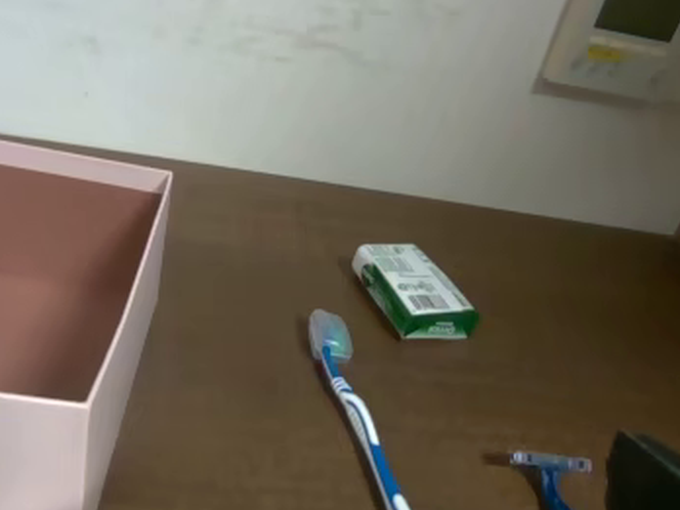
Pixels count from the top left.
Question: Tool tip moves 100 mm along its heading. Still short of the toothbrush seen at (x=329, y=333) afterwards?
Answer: yes

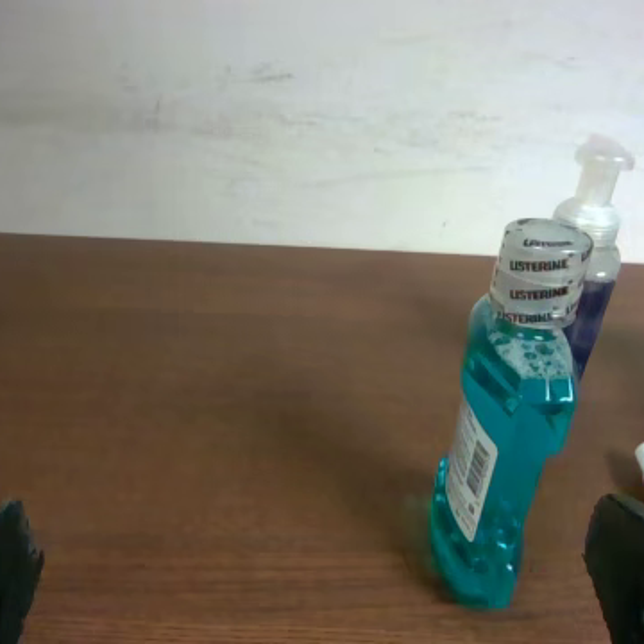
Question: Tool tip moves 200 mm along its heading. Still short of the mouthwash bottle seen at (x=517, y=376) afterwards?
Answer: no

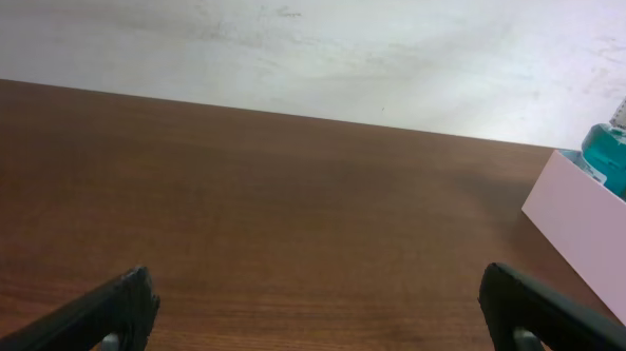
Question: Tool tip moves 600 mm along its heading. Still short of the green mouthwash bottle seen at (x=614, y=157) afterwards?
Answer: no

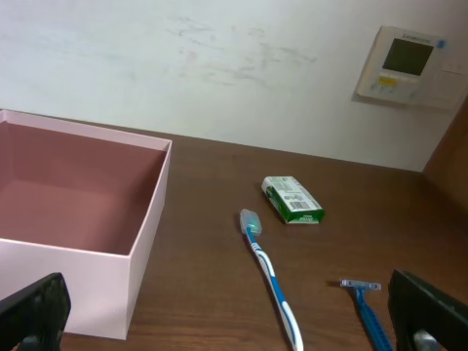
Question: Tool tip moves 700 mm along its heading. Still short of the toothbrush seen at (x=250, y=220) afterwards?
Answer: no

